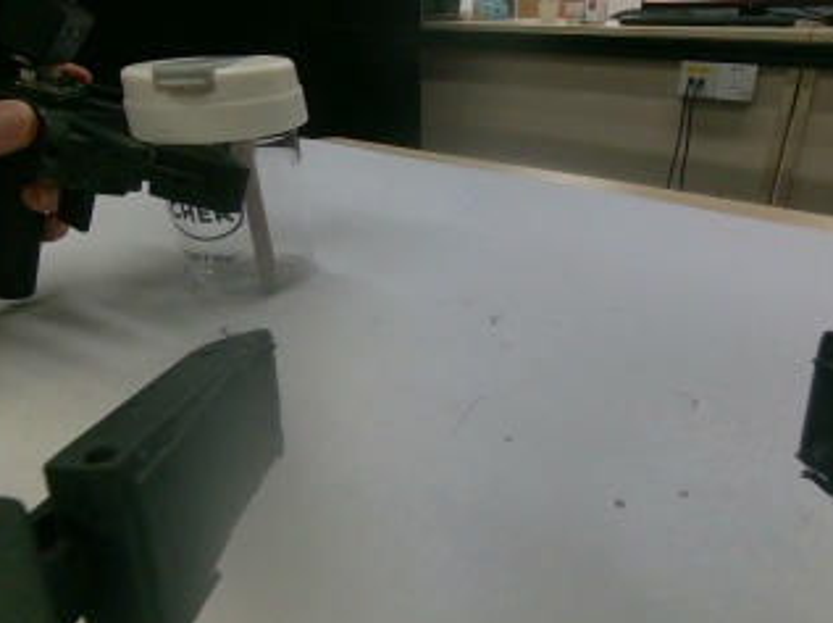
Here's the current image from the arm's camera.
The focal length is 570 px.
<question>What does the lid measure across? Give it in centimetres. A rough figure will do.</question>
<answer>3 cm</answer>
